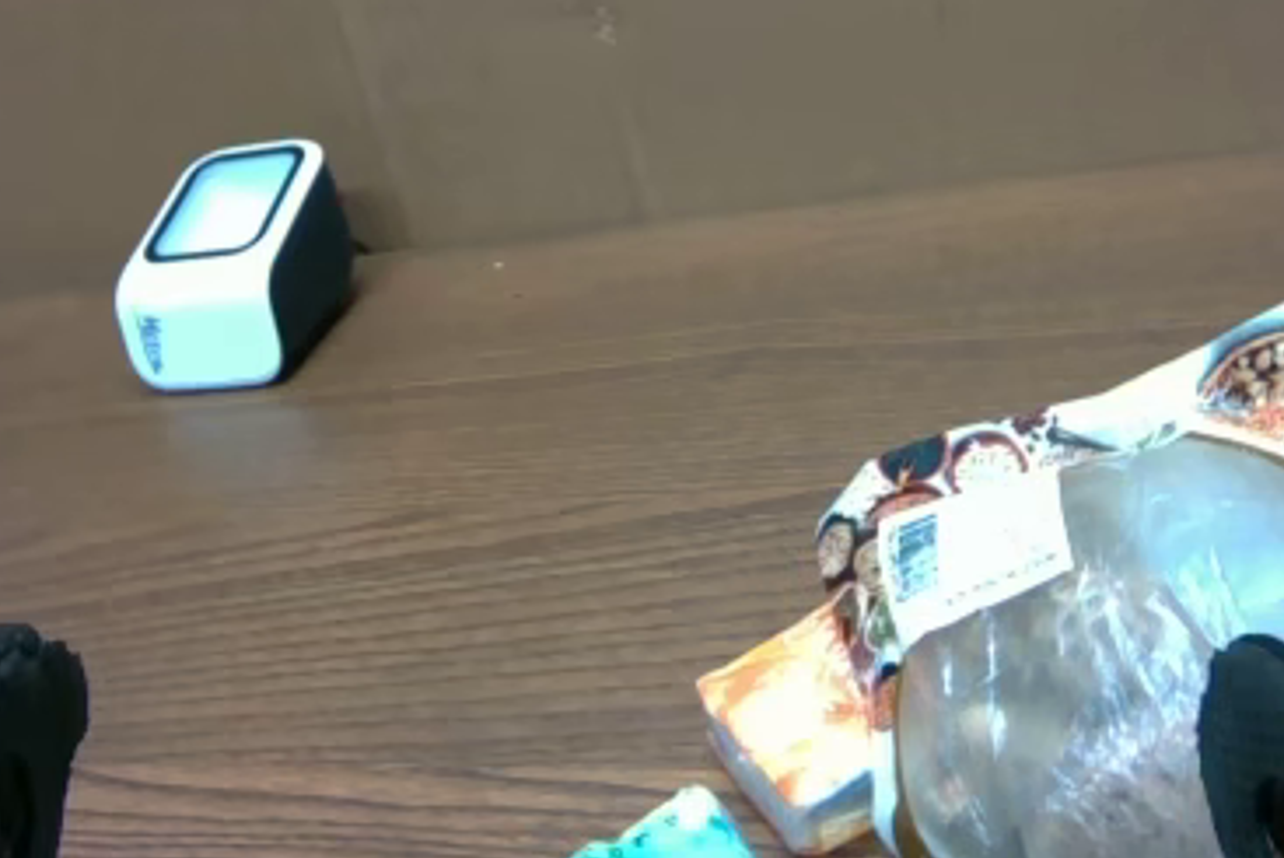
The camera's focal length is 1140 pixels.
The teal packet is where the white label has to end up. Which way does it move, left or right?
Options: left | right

left

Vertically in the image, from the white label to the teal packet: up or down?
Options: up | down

down

